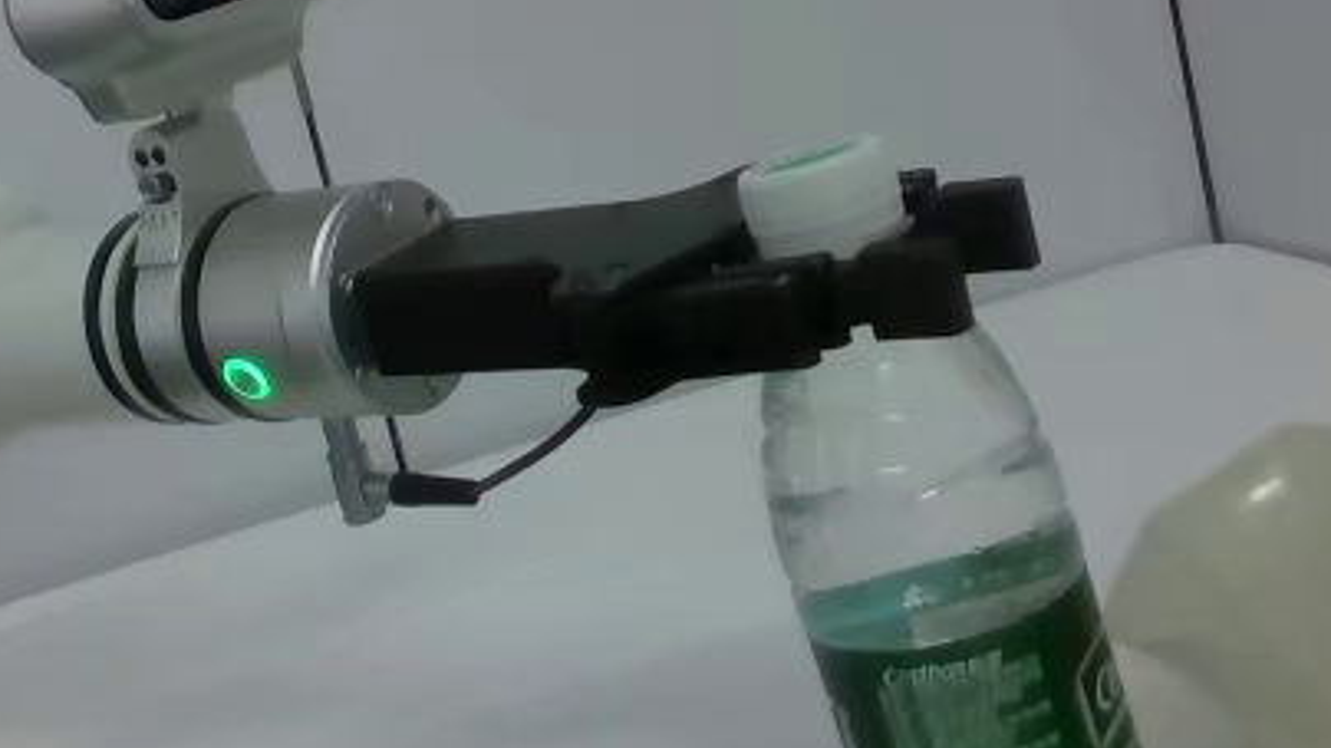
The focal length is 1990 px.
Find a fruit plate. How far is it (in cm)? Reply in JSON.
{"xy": [1299, 581], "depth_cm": 51.4}
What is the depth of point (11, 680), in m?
0.743
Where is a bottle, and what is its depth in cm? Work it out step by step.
Position in the image: (917, 505)
Edge pixels: (832, 708), (1101, 629)
Apparent span = √((1101 − 832)² + (708 − 629)²) = 280 px
Physical span ≈ 5.7 cm
Depth = focal length × physical span ÷ apparent span = 1990 × 5.7 ÷ 280 = 40.5 cm
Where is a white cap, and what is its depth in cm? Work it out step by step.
Position in the image: (825, 199)
Edge pixels: (746, 222), (896, 185)
Apparent span = √((896 − 746)² + (222 − 185)²) = 154 px
Physical span ≈ 3.2 cm
Depth = focal length × physical span ÷ apparent span = 1990 × 3.2 ÷ 154 = 41.4 cm
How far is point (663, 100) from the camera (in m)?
0.887
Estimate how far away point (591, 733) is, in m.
0.587
